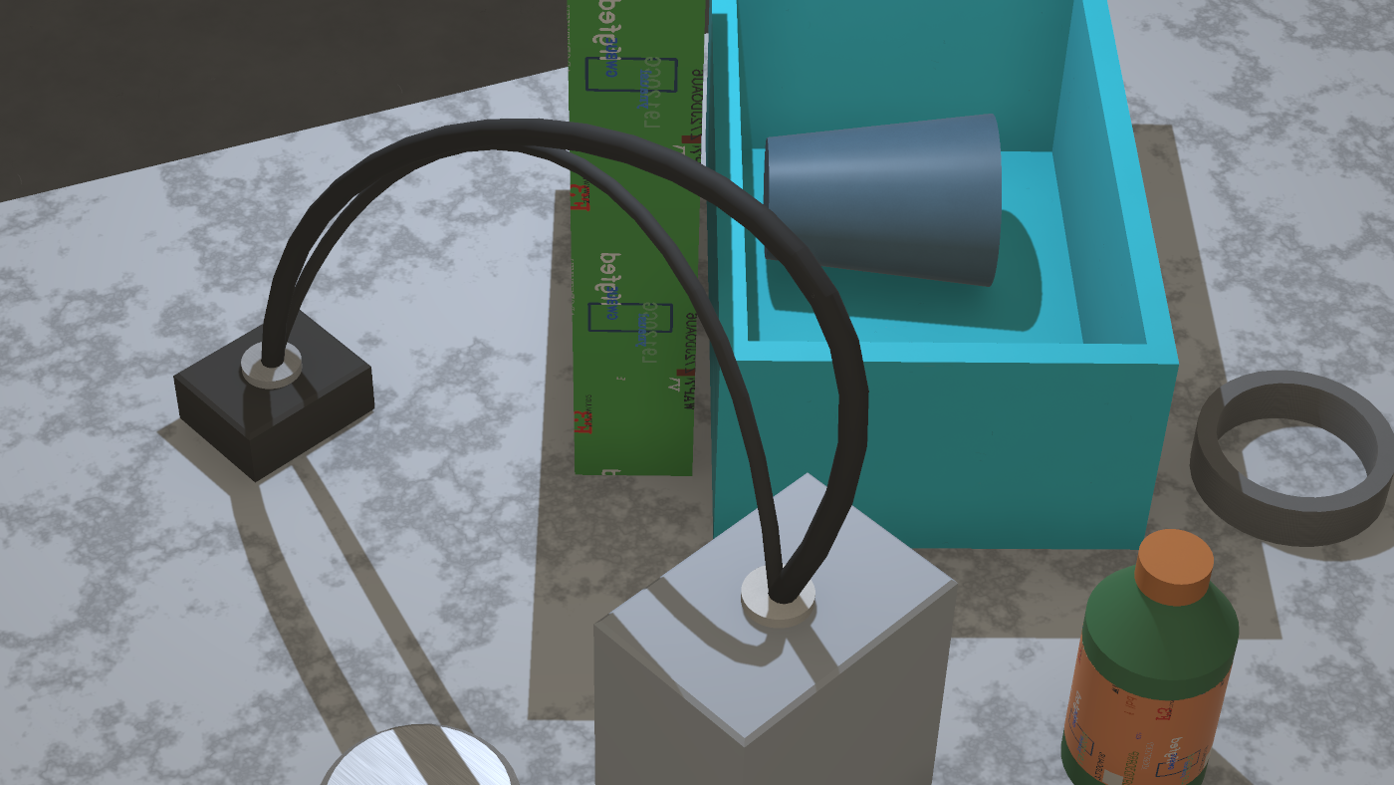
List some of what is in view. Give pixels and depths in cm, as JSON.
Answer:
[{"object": "bottle", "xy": [1151, 669], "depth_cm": 108.8}]

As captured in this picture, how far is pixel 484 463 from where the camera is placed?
1291 mm

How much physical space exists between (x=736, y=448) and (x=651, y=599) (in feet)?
0.585

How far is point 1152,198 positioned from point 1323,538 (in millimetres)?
254

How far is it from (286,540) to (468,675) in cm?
12.0

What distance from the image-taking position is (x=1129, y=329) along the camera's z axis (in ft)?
4.027

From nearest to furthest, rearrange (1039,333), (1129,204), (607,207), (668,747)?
(668,747) → (607,207) → (1129,204) → (1039,333)

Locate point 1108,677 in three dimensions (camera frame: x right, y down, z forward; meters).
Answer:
(0.168, 0.116, 1.102)

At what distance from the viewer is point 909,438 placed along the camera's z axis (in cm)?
120.7

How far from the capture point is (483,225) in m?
1.415

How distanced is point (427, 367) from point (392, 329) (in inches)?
1.31

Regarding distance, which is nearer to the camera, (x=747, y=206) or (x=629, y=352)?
(x=747, y=206)

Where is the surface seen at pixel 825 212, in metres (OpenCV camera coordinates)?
(0.064, -0.089, 1.331)

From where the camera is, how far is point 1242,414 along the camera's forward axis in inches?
51.79

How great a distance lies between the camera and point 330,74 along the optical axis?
2.577 metres

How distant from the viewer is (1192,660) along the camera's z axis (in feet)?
3.569

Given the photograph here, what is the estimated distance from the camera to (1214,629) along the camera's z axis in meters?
1.092

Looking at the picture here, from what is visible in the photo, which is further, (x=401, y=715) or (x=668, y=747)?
(x=401, y=715)
